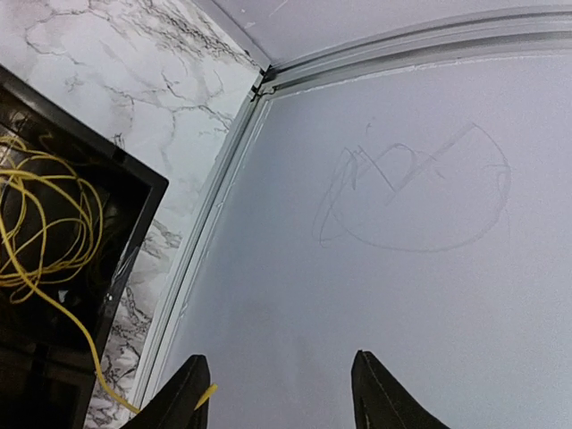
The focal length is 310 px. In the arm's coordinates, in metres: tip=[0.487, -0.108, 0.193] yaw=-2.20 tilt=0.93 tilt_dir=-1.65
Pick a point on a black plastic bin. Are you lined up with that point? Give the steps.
Black plastic bin: at (38, 334)
Going straight down, the gripper lands at: (108, 278)
Error right in the image ≈ -0.065 m
Error up in the image ≈ -0.010 m
Image right, in the arm's axes = (cos(yaw), sin(yaw)) = (cos(-2.20), sin(-2.20)) = (-0.589, -0.808)
Image up, in the arm's axes = (-sin(yaw), cos(yaw)) = (0.808, -0.589)
Move = error right * image right + error up * image up = -0.065 * (-0.589, -0.808) + (-0.010) * (0.808, -0.589) = (0.030, 0.058) m
Target = tip + move = (0.487, -0.108) + (0.030, 0.058) = (0.517, -0.050) m
Length of the move = sqrt(0.030^2 + 0.058^2) = 0.065 m
Lined up (within 0.02 m)? 0.065 >= 0.02, so no
